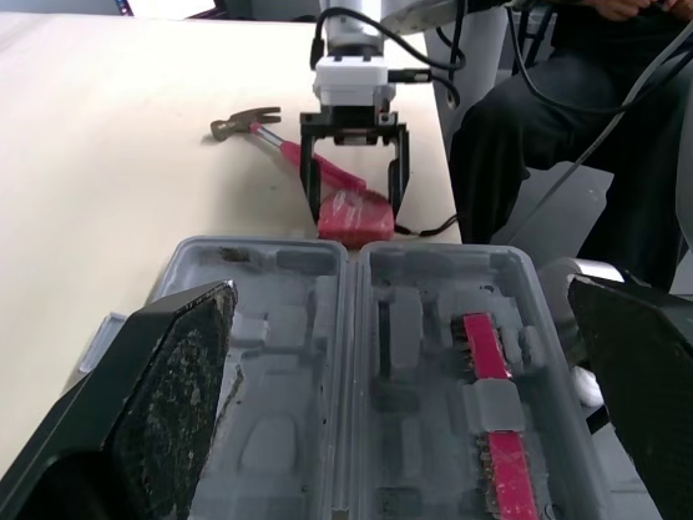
* **measured depth of the spot at pixel (97, 139):** 48.1 cm
* **est. distance the spot at pixel (421, 447) to the spot at pixel (416, 467):** 1.0 cm
* **more distant: the spot at pixel (151, 100) or the spot at pixel (43, 339):** the spot at pixel (151, 100)
* **the spot at pixel (450, 375) observed depth:** 27.1 cm
* **farther one between the spot at pixel (368, 76) and the spot at pixel (421, 447):** the spot at pixel (368, 76)
* **the spot at pixel (416, 467) observed depth:** 23.7 cm
* **point-to-point distance the spot at pixel (151, 100)–the spot at pixel (43, 339):** 32.7 cm
* **Euclidean distance the spot at pixel (450, 375) to the spot at pixel (97, 139):** 41.0 cm
